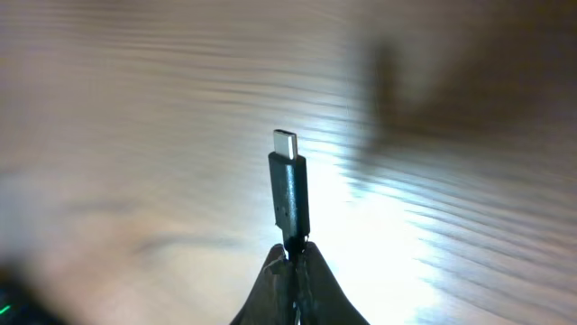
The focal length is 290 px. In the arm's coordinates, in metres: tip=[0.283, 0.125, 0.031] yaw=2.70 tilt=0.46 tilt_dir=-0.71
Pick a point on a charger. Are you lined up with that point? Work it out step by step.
Charger: at (288, 184)
Spot straight below the gripper: (330, 208)
Offset right in the image ≈ 0.001 m
Offset up in the image ≈ 0.029 m
Image right, in the arm's axes = (cos(yaw), sin(yaw)) = (cos(2.70), sin(2.70)) = (-0.904, 0.427)
Image up, in the arm's axes = (-sin(yaw), cos(yaw)) = (-0.427, -0.904)
Move = offset right × image right + offset up × image up = 0.001 × (-0.904, 0.427) + 0.029 × (-0.427, -0.904) = (-0.013, -0.026) m
Goal = tip + move = (0.283, 0.125) + (-0.013, -0.026) = (0.270, 0.099) m
Distance to move = √((-0.013)² + (-0.026)²) = 0.029 m
Lined up (within 0.02 m)? 0.029 ≥ 0.02, so no
